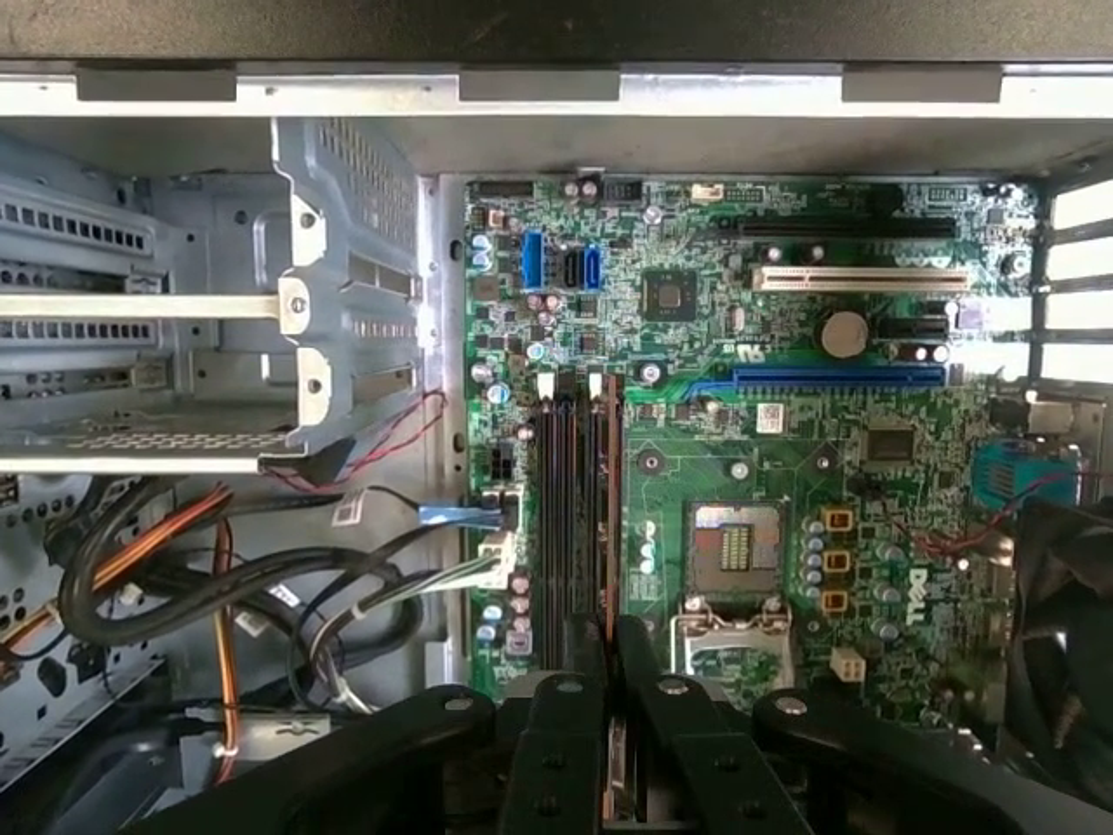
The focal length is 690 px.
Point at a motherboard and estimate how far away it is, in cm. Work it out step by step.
Location: (736, 381)
Edges: (468, 422), (983, 453)
Span in the image = sqrt((983 - 468)^2 + (453 - 422)^2) = 516 px
True span ≈ 22.7 cm
Distance from the camera = focal length * true span / span in the image = 690 * 22.7 / 516 = 30.4 cm
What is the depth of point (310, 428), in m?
0.158
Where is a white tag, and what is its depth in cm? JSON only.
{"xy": [771, 413], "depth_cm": 29.8}
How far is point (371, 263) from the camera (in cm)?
21.8
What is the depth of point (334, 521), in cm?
29.3
